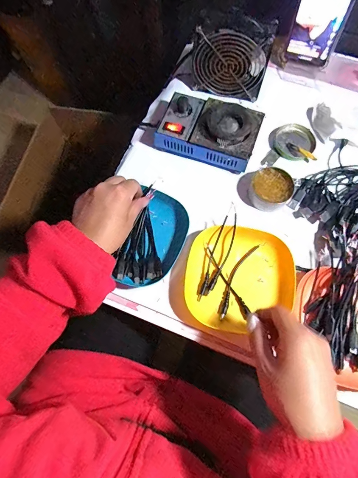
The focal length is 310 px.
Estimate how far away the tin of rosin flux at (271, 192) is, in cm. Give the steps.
Edge pixels: (248, 189), (294, 189)
Actual size ≈ 6.9 cm
Size in pixels = 294 − 248 = 46 px
Distance from the camera = focal length × actual size / size in pixels = 310 × 6.9 / 46 = 46.5 cm
